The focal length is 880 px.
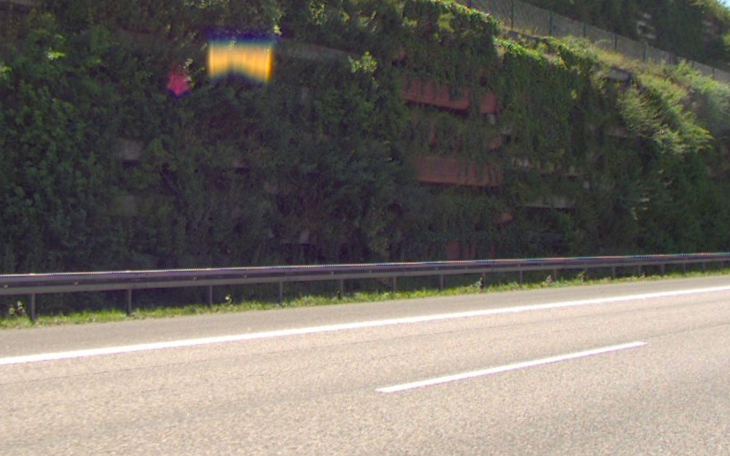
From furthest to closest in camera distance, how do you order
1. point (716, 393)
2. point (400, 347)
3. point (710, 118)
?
point (710, 118) → point (400, 347) → point (716, 393)

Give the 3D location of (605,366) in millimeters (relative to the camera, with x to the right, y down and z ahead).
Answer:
(2533, 1447, 10291)

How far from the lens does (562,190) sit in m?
34.4

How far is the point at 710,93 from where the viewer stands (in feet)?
156

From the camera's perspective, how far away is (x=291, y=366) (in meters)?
9.38

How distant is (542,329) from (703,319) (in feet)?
11.5

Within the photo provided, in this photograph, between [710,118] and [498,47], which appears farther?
[710,118]

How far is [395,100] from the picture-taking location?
26.4 metres

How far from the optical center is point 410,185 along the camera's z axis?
2634cm

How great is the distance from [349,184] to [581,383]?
50.4 ft

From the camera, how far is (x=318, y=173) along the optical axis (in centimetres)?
2374

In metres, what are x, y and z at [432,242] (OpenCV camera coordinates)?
(1.86, 0.40, 26.72)

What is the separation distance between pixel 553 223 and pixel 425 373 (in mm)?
24766

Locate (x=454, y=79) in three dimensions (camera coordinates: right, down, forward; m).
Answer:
(2.77, -4.67, 30.01)

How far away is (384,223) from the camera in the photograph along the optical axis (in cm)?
2553

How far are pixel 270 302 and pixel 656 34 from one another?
4758 cm

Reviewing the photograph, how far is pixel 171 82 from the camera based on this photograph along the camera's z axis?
64.7ft

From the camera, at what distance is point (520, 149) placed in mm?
32567

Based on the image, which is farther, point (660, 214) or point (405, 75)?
point (660, 214)

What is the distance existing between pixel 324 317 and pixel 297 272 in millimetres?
3555

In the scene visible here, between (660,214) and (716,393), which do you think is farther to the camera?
(660,214)

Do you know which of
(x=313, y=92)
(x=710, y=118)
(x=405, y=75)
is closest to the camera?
(x=313, y=92)

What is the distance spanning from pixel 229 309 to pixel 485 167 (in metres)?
16.6
